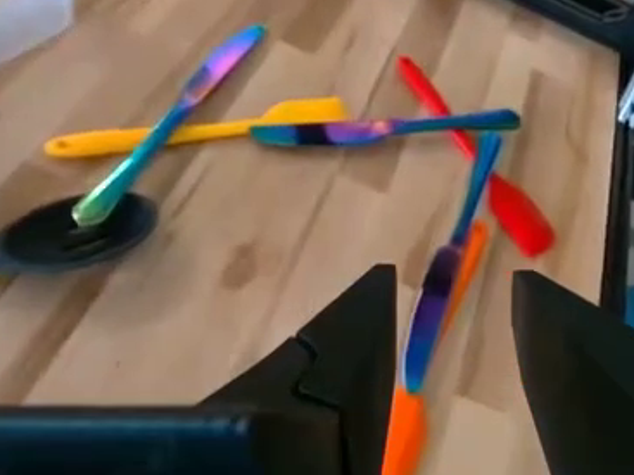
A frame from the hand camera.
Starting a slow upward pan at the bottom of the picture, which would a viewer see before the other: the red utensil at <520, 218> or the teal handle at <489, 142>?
The red utensil

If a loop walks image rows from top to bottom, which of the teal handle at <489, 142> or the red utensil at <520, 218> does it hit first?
The teal handle

